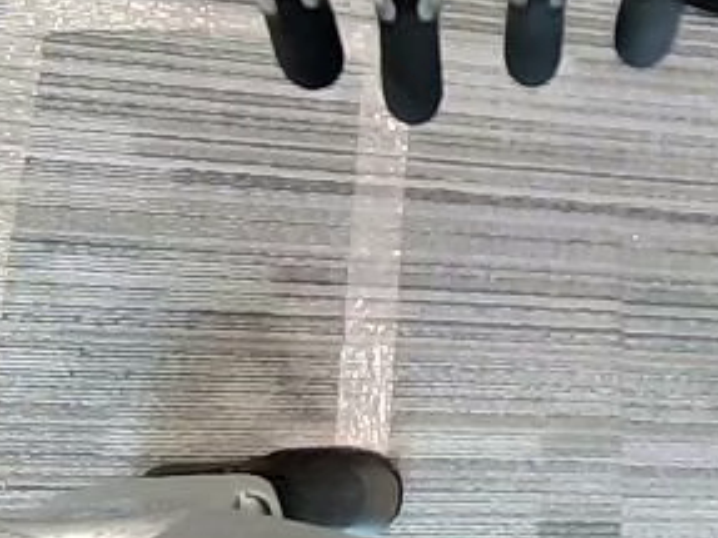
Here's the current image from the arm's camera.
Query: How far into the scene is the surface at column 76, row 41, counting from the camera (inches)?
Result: It's roughly 23.7 inches from the lens.
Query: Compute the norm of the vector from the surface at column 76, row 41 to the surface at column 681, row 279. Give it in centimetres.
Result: Around 50.3 centimetres.
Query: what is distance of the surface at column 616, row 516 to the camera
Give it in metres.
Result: The camera is 0.556 metres from the surface at column 616, row 516.
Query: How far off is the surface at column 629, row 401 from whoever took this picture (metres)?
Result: Somewhere near 0.568 metres.
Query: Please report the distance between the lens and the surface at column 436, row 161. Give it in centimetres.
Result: It's about 59.5 centimetres away.
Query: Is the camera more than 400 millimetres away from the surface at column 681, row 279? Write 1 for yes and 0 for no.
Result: 1
